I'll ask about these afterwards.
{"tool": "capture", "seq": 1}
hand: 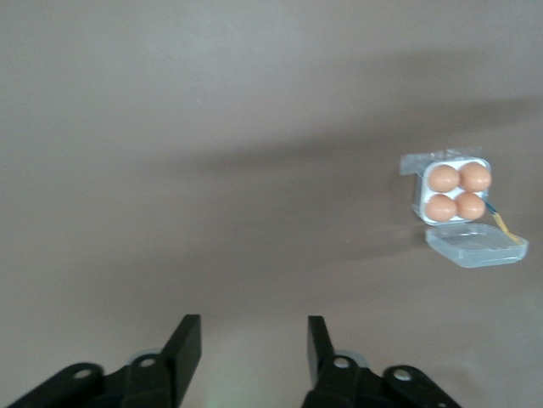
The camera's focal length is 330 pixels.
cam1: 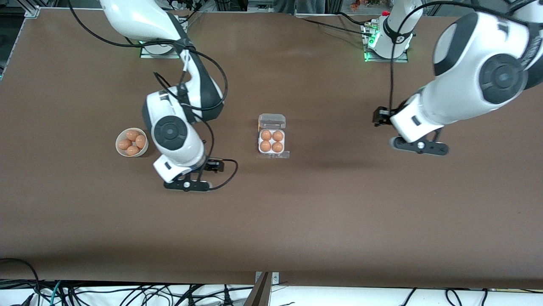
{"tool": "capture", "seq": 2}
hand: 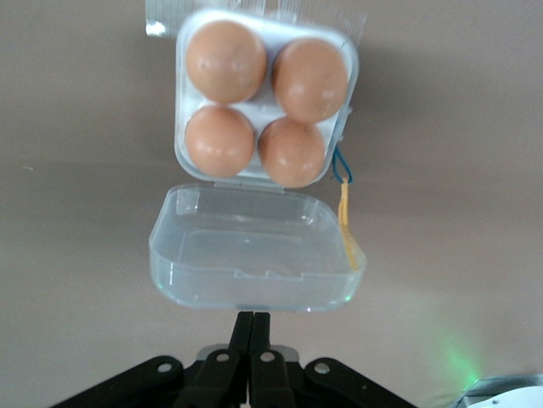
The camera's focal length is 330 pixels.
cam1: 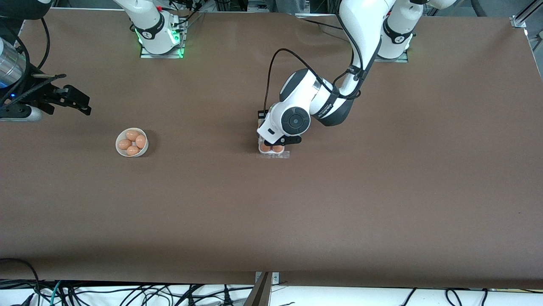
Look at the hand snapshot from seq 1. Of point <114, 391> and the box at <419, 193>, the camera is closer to point <114, 391>.
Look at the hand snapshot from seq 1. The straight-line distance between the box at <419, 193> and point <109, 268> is 49.0 cm.
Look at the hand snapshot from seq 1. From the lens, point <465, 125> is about 48.9 cm away.
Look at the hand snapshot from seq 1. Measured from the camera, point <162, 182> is 47.0 cm away.
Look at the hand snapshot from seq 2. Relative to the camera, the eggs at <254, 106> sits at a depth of 19.4 cm.
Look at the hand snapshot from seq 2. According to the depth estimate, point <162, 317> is 35.0 cm from the camera.
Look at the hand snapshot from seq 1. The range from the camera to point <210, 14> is 40.7 cm.
